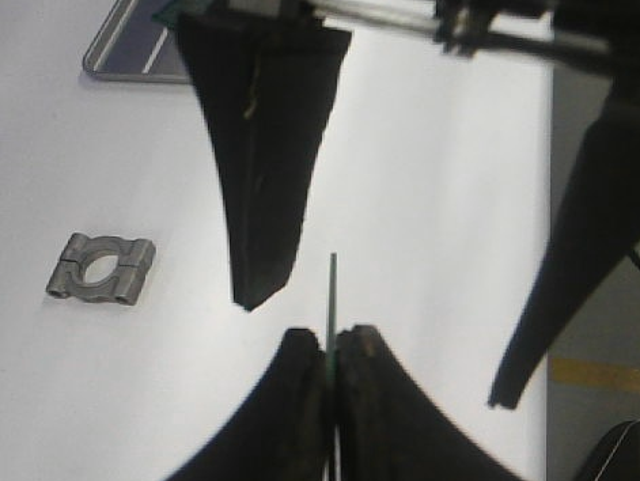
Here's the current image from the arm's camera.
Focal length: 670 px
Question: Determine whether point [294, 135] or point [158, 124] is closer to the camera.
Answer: point [294, 135]

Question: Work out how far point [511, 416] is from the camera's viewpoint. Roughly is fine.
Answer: about 31 centimetres

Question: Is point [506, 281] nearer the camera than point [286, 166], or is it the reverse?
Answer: point [286, 166]

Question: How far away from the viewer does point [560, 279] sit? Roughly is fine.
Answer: about 14 centimetres

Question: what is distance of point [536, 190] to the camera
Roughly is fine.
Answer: about 38 centimetres

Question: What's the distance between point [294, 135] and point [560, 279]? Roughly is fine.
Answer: about 7 centimetres

